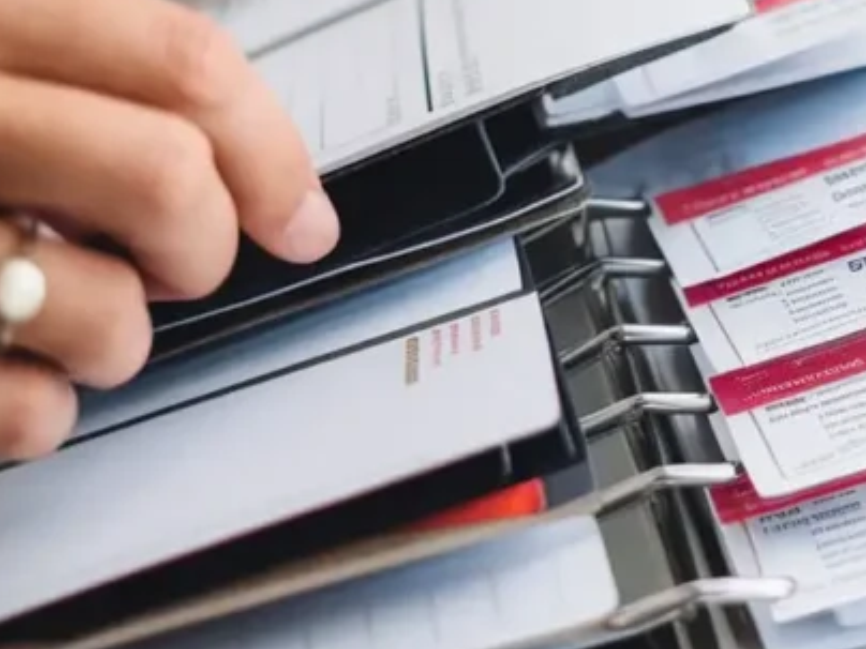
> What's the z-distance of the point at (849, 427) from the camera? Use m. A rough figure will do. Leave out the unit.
0.43
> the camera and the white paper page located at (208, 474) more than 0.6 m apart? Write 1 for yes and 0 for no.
0
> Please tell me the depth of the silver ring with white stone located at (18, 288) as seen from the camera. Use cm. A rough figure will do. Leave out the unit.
41
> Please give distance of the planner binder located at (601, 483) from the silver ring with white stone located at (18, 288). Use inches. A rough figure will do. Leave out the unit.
4
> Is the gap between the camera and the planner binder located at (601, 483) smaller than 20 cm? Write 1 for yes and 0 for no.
0
